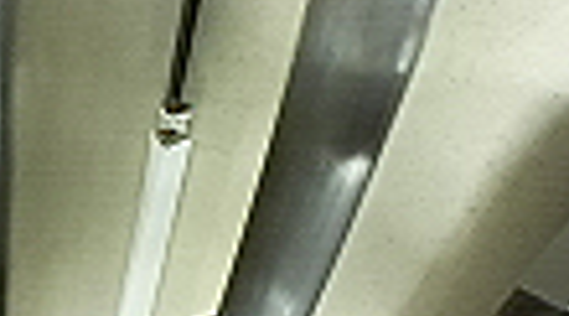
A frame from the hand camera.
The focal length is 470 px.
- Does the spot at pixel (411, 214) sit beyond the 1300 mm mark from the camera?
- no
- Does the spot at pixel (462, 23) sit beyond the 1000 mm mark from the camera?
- no
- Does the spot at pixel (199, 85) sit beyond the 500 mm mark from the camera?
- yes
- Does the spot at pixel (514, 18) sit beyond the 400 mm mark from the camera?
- yes
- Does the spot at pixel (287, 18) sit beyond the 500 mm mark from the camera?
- yes
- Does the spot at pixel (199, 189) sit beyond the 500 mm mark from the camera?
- yes
